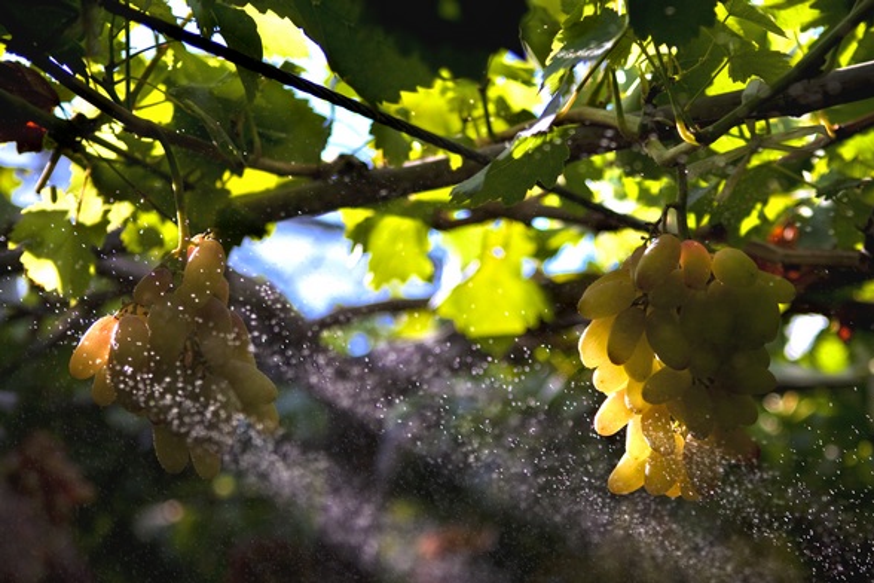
How far does the camera sit from the grape stem near <177, 197>? Measure in meters. No need to be exact. Just the number. -> 1.3
Please report the distance between the lens and the green grape bunch near <680, 362>. Measure in meters. No need to be exact. Just the number. -> 1.2
